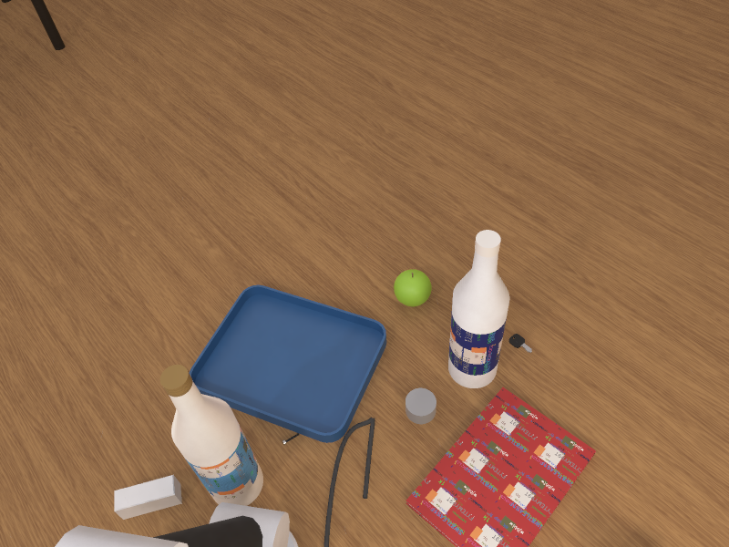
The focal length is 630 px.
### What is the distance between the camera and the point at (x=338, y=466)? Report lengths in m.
About 0.910 metres

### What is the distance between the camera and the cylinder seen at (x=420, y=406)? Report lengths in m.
About 0.937 metres

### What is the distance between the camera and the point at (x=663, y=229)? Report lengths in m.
About 1.156 metres

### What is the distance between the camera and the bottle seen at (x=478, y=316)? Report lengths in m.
About 0.834 metres

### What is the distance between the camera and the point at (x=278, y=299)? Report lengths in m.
About 1.110 metres

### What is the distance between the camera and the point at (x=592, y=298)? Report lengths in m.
About 1.070 metres

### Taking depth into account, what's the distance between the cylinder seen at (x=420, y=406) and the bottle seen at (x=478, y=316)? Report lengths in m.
About 0.185 metres

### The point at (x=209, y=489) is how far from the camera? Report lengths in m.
About 0.838 metres

